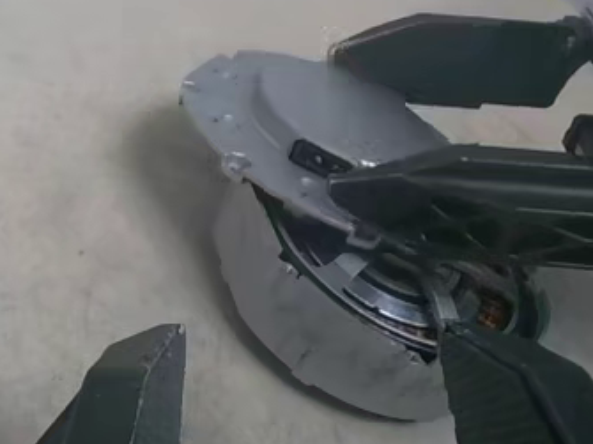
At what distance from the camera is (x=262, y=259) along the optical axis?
0.510ft

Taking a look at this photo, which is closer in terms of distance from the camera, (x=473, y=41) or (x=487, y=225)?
(x=487, y=225)

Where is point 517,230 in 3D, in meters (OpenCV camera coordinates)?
(0.046, 0.002, 0.152)

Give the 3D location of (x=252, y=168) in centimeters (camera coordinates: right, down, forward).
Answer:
(-1.0, -1.2, 16.1)

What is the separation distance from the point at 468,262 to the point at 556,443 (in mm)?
96

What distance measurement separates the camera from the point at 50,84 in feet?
0.68

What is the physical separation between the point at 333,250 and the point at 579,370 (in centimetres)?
8.0

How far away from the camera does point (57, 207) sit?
170 millimetres

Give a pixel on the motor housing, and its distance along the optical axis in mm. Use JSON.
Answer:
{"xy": [326, 324], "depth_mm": 150}

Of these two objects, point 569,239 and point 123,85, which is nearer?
point 569,239

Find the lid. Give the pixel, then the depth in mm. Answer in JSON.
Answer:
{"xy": [310, 138], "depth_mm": 170}

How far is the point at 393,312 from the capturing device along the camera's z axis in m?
0.15

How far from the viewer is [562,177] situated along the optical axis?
0.15 metres

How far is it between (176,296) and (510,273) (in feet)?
0.27

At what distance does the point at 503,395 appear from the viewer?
8.0 centimetres

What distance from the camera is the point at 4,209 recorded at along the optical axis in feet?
0.53

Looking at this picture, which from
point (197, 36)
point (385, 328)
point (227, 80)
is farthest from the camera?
point (197, 36)

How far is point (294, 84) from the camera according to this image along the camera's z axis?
191 millimetres

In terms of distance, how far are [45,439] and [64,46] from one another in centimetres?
18.1
